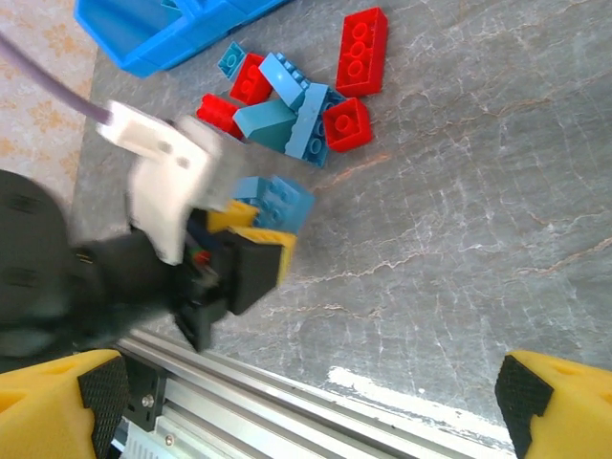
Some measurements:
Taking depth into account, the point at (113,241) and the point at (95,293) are 34 millimeters apart.
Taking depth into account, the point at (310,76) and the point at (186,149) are 207 millimeters apart.
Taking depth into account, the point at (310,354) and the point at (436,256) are 134 millimeters apart.
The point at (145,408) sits 414 millimeters from the camera.
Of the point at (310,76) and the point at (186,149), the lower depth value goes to the point at (186,149).
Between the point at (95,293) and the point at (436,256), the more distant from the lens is the point at (436,256).
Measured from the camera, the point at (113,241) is 209 millimeters away.
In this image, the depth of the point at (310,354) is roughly 313 millimeters.
